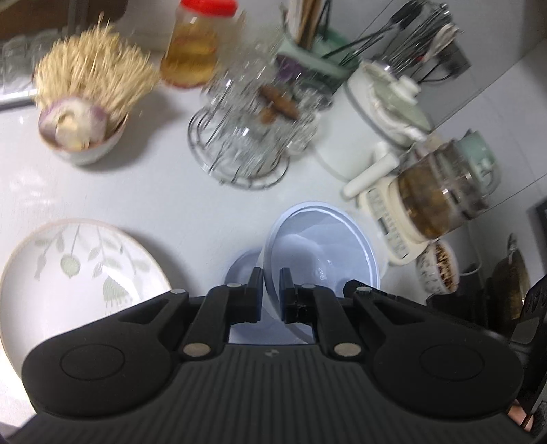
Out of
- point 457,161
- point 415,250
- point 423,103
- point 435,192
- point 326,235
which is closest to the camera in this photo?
point 326,235

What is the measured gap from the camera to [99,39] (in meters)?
0.198

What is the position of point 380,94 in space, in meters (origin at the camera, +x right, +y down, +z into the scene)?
(0.169, -0.190, 0.346)

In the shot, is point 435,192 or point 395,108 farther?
point 435,192

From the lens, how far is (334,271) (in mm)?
220

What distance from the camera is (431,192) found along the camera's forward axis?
396mm

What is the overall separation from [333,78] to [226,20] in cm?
23.4

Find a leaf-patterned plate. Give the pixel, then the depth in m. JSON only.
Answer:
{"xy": [78, 273], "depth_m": 0.196}

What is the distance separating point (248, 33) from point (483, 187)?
51.0 centimetres

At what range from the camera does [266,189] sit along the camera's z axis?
1.265 feet

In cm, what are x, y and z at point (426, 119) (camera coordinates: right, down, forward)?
(27.8, -17.4, 38.1)

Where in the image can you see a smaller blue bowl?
(244, 269)

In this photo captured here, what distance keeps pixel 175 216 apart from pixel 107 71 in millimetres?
202

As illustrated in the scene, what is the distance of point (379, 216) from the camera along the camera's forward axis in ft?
1.435

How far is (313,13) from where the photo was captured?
1.096ft

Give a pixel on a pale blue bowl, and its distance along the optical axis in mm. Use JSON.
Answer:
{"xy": [321, 249], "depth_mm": 221}

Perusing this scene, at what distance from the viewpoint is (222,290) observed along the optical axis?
0.103m

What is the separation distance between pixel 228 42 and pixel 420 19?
40.9 cm

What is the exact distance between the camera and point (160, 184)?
12.01 inches

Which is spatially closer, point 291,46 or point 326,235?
point 326,235
